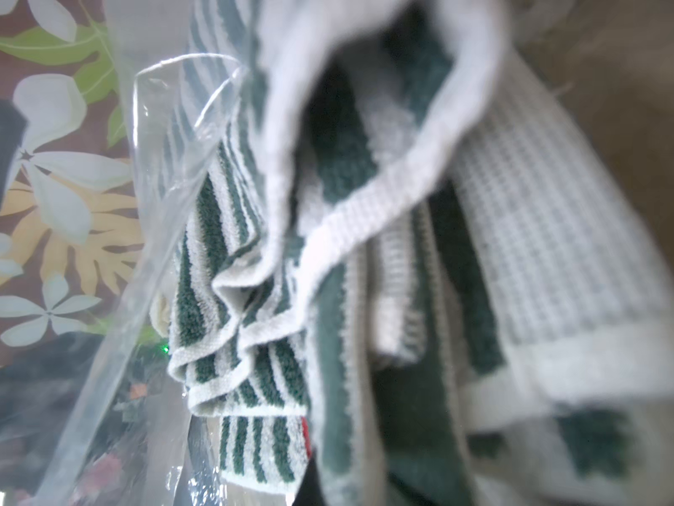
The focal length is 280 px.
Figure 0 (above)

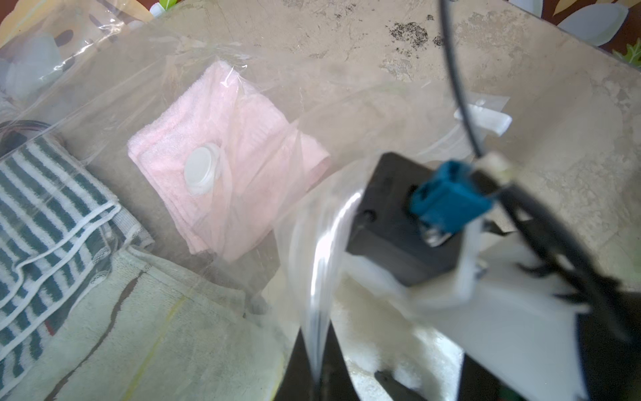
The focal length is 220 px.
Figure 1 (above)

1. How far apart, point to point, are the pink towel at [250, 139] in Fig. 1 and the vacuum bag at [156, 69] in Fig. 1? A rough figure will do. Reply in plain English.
It's about 23 cm.
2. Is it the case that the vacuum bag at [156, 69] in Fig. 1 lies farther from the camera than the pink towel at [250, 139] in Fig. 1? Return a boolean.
true
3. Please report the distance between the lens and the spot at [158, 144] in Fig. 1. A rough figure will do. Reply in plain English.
The spot at [158, 144] in Fig. 1 sits about 25 cm away.
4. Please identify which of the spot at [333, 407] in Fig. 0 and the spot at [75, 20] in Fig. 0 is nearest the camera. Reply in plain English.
That would be the spot at [333, 407] in Fig. 0.
